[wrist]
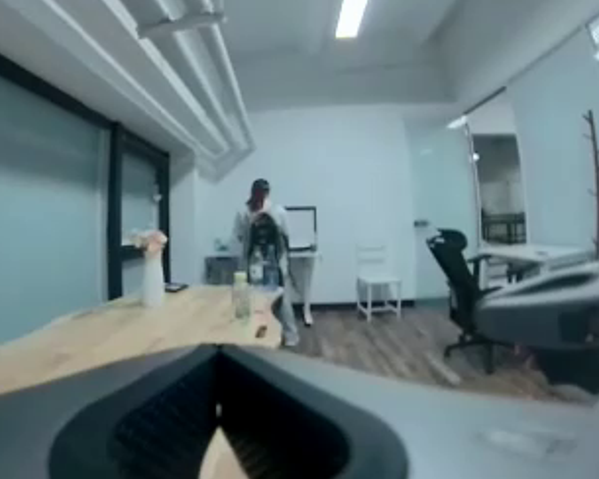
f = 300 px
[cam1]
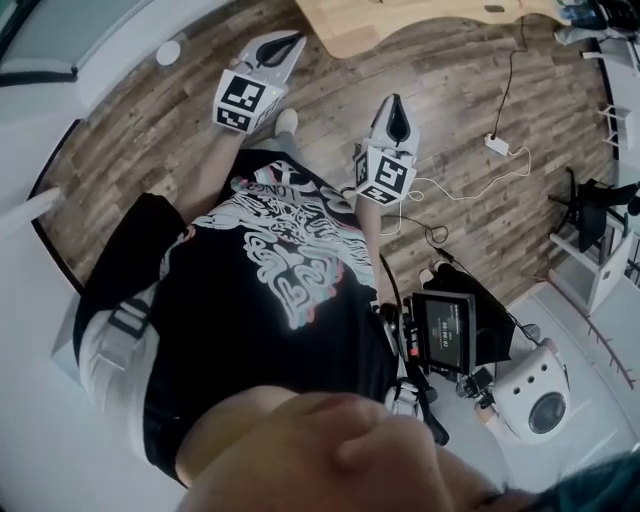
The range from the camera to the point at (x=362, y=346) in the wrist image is 2.71m.
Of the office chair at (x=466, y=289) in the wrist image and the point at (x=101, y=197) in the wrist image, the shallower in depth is the point at (x=101, y=197) in the wrist image.
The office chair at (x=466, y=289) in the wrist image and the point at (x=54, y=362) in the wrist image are 2.44m apart.
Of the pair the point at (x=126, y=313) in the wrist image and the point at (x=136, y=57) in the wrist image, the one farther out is the point at (x=136, y=57) in the wrist image.
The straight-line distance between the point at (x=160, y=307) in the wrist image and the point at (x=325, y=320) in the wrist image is 2.51m.
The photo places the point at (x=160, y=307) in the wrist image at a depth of 1.14m.
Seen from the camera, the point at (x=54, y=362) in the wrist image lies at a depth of 0.54m.
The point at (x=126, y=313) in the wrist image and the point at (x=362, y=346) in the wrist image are 2.20m apart.
